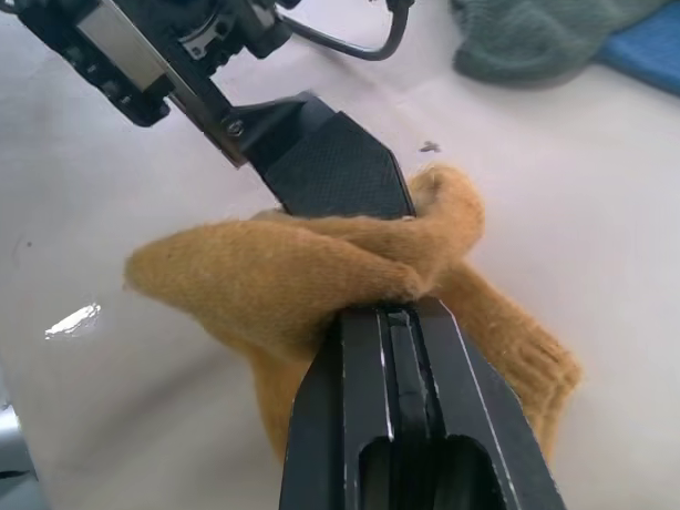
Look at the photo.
Query: depth of the surface at (383, 397)
In centimetres, please.
Result: The surface at (383, 397) sits about 6.1 cm away.
Query: depth of the surface at (603, 481)
In centimetres, please.
Result: The surface at (603, 481) sits about 12.4 cm away.
Query: depth of the mustard-yellow sock at pixel (325, 283)
In centimetres, please.
Result: The mustard-yellow sock at pixel (325, 283) sits about 7.9 cm away.
Query: depth of the surface at (416, 483)
In centimetres, please.
Result: The surface at (416, 483) sits about 6.0 cm away.
Query: depth of the surface at (16, 361)
In centimetres, please.
Result: The surface at (16, 361) sits about 14.9 cm away.
Query: depth of the surface at (414, 226)
In centimetres, please.
Result: The surface at (414, 226) sits about 8.7 cm away.
Query: Which of these two is further from the camera: the surface at (628, 499), the surface at (381, 94)?
Result: The surface at (381, 94) is deeper.
Query: Length of the straight line joining the mustard-yellow sock at pixel (325, 283) and the surface at (414, 226) in centimetres?
Result: Estimated: 2.2 cm.
